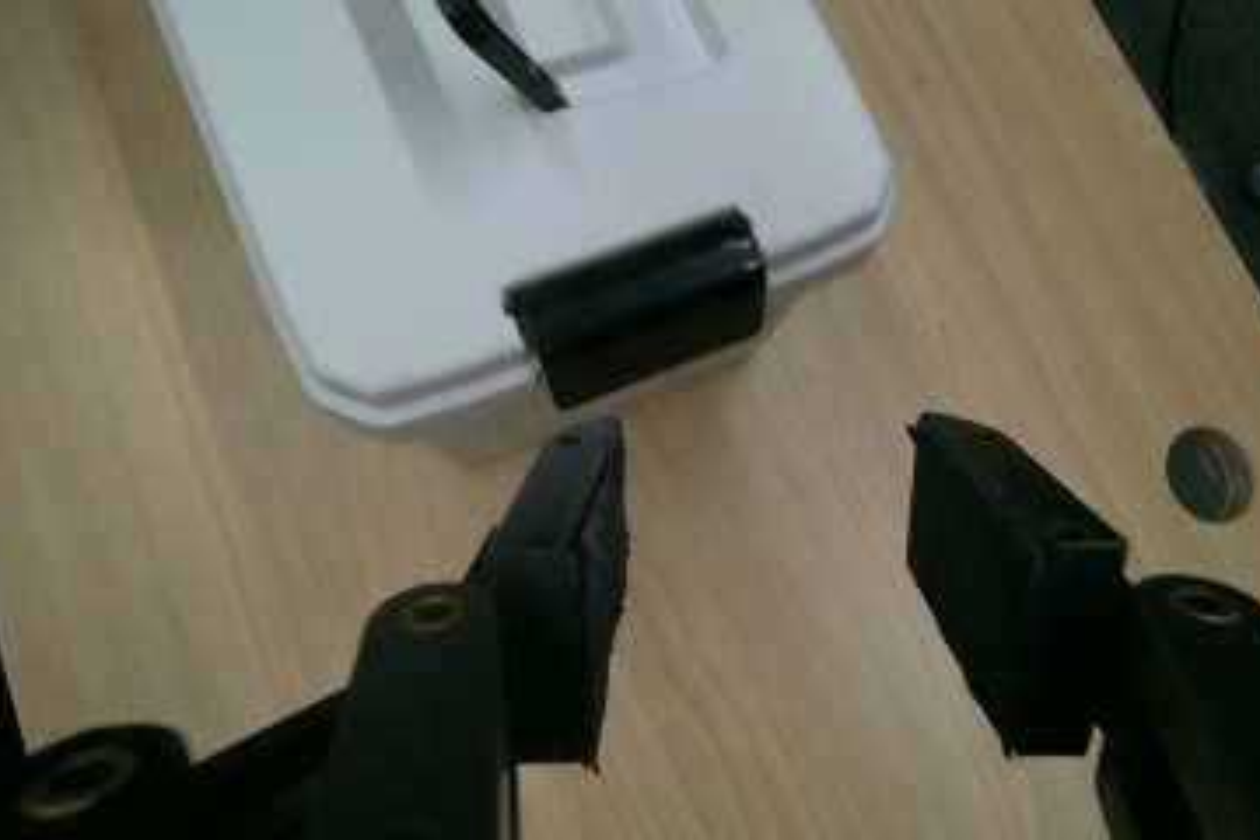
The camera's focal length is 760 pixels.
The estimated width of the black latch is 37 millimeters.
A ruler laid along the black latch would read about 68 millimeters.
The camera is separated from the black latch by 203 millimeters.
